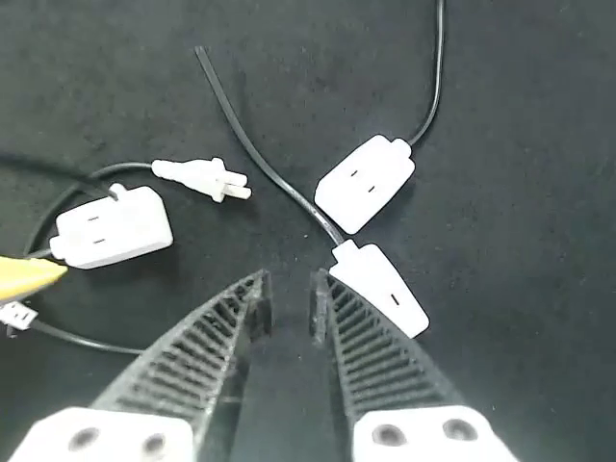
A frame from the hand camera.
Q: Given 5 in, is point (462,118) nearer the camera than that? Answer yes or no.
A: No
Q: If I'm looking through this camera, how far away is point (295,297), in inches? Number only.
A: 8.9
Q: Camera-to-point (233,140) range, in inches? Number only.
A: 9.6
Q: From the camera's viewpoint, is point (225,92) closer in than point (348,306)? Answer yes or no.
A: No
